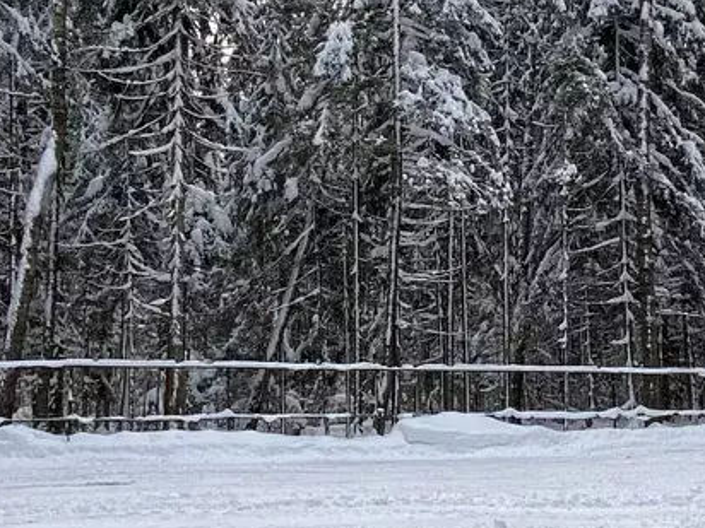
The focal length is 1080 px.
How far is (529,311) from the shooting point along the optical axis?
29946mm

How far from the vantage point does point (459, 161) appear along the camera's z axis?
23.0 m

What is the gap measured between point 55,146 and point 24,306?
3.16 metres

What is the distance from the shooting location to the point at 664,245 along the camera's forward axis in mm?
26682

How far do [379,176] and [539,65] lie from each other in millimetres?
5957

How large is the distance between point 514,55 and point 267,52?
689 cm

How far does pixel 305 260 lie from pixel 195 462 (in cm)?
1375

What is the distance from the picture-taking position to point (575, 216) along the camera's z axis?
1078 inches

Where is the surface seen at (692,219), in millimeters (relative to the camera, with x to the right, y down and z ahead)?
(8203, -1118, 25337)

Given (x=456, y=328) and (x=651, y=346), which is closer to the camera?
(x=651, y=346)

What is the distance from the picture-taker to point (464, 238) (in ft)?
106

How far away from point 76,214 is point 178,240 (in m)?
7.61

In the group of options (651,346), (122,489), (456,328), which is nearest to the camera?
(122,489)

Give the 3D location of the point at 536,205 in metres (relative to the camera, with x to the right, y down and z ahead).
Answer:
(4.81, -1.53, 27.99)

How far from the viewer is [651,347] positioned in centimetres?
2401

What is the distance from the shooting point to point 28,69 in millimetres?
28265

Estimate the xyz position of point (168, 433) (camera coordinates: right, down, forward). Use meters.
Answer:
(-2.67, 2.55, 16.66)

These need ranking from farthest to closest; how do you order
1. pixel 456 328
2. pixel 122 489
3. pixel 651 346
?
pixel 456 328 > pixel 651 346 > pixel 122 489

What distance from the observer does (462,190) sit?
74.3 ft

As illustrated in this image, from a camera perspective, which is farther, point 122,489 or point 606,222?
point 606,222

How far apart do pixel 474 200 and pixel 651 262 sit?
4.82 m

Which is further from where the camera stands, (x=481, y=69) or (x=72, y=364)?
(x=481, y=69)

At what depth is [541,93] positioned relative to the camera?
987 inches
